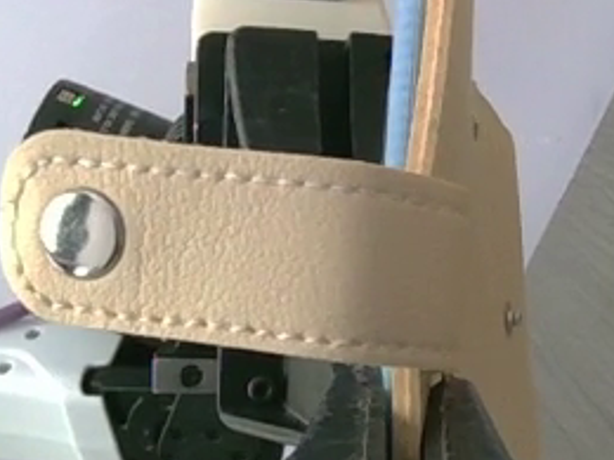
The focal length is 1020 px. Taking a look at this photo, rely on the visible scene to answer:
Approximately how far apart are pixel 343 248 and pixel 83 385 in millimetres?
294

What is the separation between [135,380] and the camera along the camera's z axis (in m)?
0.379

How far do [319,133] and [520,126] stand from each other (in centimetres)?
55.5

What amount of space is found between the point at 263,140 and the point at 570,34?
22.43 inches

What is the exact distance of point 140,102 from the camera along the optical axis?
771 millimetres

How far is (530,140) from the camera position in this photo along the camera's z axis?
78.1cm

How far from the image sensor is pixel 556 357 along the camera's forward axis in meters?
0.608

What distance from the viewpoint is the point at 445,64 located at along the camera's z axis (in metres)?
0.125

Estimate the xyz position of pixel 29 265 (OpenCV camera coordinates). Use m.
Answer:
(-0.029, 0.004, 0.113)

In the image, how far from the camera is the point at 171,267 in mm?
110

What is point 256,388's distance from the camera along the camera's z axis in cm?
25.1

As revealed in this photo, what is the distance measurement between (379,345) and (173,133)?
0.237 meters

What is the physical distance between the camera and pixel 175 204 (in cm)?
11.0

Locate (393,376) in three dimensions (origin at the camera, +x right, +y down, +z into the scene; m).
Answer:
(0.011, 0.018, 0.124)

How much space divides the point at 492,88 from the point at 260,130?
552 mm

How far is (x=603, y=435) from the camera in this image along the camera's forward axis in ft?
1.666

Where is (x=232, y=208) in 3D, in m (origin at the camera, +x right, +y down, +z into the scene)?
(-0.007, -0.002, 0.109)
